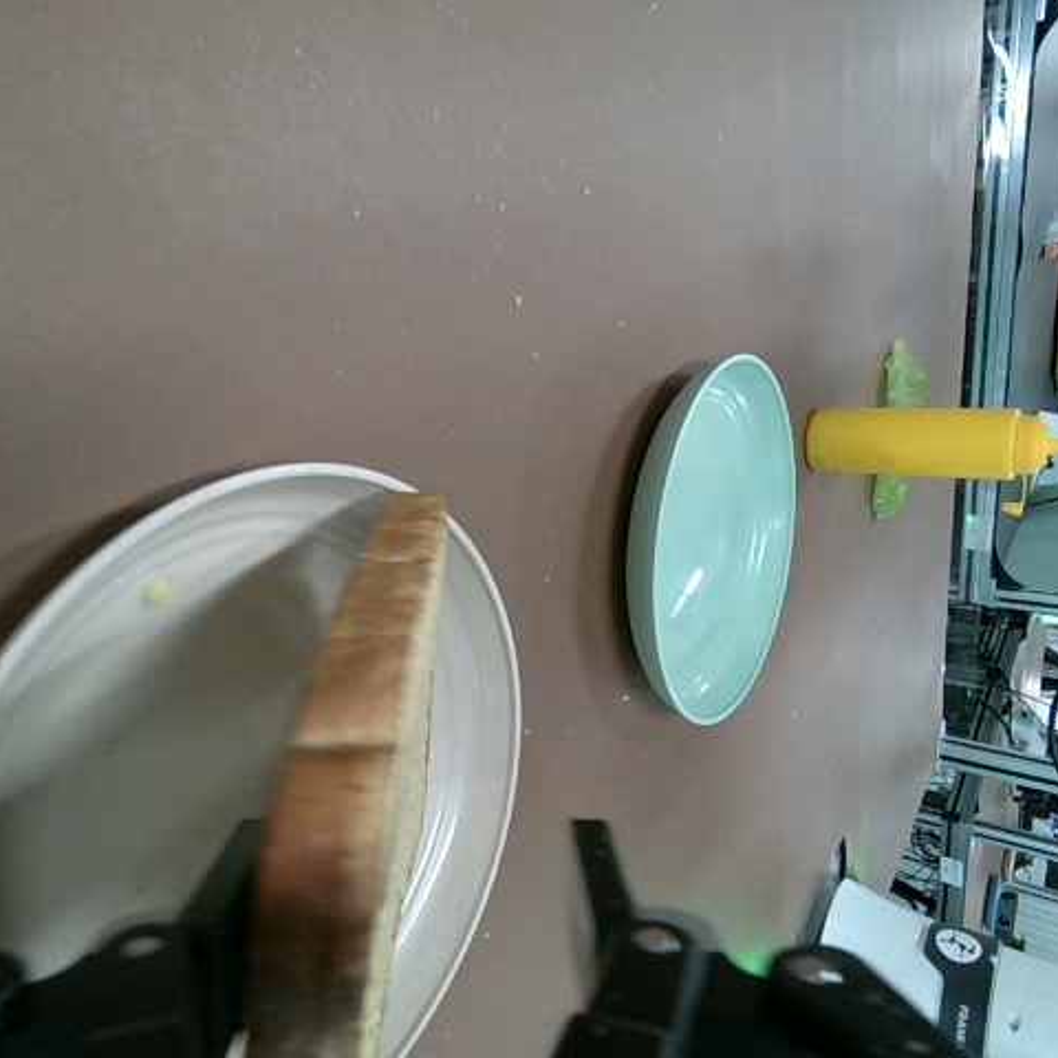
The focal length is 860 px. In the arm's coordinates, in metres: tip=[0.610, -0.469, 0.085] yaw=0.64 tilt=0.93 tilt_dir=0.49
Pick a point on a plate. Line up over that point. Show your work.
Plate: pixel (100, 706)
Where the gripper would land: (151, 741)
Offset right in the picture ≈ -0.012 m
Offset up in the picture ≈ 0.014 m
Picture right, in the arm's axes = (cos(yaw), sin(yaw)) = (cos(0.64), sin(0.64)) = (0.802, 0.597)
Picture up, in the arm's axes = (-sin(yaw), cos(yaw)) = (-0.597, 0.802)
Move = offset right × picture right + offset up × picture up = -0.012 × (0.802, 0.597) + 0.014 × (-0.597, 0.802) = (-0.018, 0.004) m
Target = tip + move = (0.610, -0.469) + (-0.018, 0.004) = (0.592, -0.465) m
Distance to move = √((-0.018)² + 0.004²) = 0.018 m
Lined up before moving (within 0.02 m)? 0.018 < 0.02, so yes
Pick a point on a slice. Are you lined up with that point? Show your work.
Slice: pixel (364, 752)
Where the gripper would land: (151, 741)
Offset right in the picture ≈ -0.021 m, ignoring height (the point only appears right of the landing spot because of the viewpoint)
Offset up in the picture ≈ 0.033 m
Picture right, in the arm's axes = (cos(yaw), sin(yaw)) = (cos(0.64), sin(0.64)) = (0.802, 0.597)
Picture up, in the arm's axes = (-sin(yaw), cos(yaw)) = (-0.597, 0.802)
Move = offset right × picture right + offset up × picture up = -0.021 × (0.802, 0.597) + 0.033 × (-0.597, 0.802) = (-0.037, 0.014) m
Target = tip + move = (0.610, -0.469) + (-0.037, 0.014) = (0.573, -0.455) m
Distance to move = √((-0.037)² + 0.014²) = 0.040 m
Lined up (within 0.02 m)? 0.040 ≥ 0.02, so no
